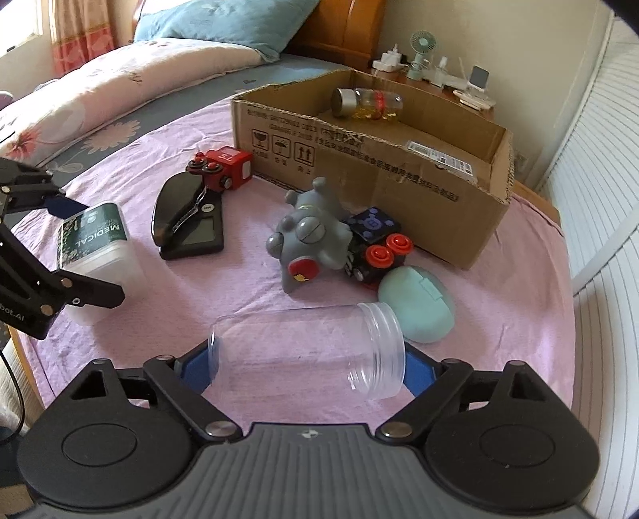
<question>Give me the depth of pixel (386,414). In metres, please. Digits only.</question>
<answer>0.155</answer>
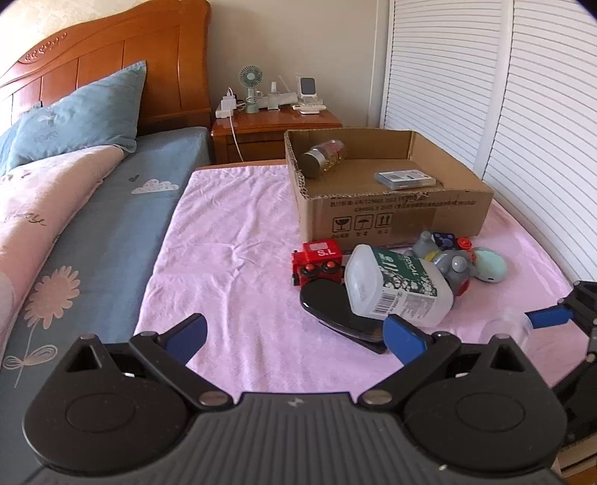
<question>Give me the depth of pixel (167,58). In metres, please. Digits only.</question>
<answer>0.823</answer>
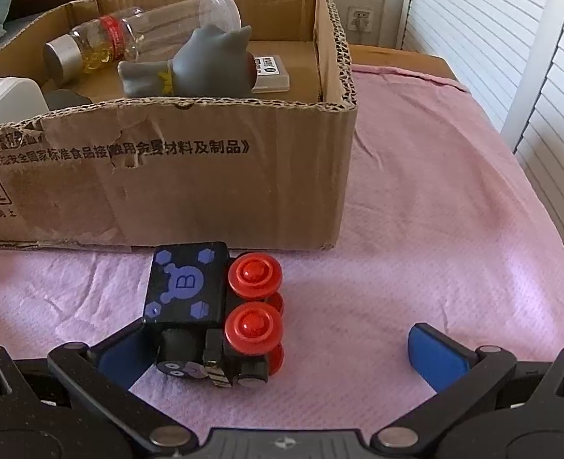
<question>Give me the depth of pixel (474,335). In metres, please. Digits only.</question>
<answer>0.148</answer>
